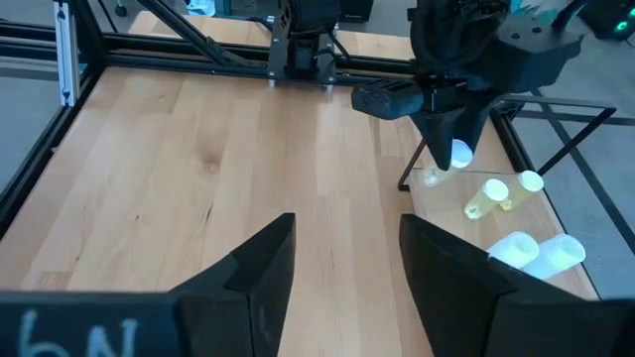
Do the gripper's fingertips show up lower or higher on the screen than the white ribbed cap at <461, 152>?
lower

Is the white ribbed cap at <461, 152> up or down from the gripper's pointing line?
down

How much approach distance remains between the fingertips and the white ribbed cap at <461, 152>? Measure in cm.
about 20.5 cm

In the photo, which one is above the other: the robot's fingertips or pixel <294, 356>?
the robot's fingertips

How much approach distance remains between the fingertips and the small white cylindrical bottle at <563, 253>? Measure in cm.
about 19.3 cm

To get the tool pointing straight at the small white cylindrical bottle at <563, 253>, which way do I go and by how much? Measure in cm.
right 25.1 cm, down 14.1 cm

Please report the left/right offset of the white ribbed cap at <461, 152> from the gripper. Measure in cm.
right 13.0 cm

